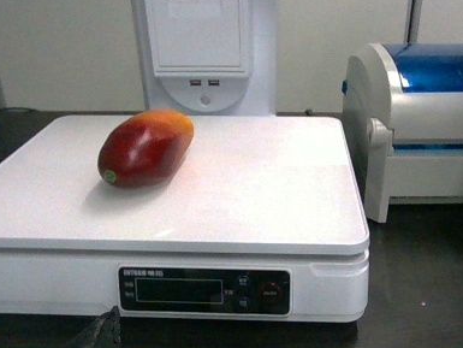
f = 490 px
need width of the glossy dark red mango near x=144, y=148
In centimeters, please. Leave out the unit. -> 7.7
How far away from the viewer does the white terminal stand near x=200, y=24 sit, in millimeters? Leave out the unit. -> 588
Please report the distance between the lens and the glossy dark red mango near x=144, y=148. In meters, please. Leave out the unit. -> 0.408
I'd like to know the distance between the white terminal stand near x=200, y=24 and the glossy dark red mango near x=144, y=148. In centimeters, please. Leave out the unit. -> 25.2
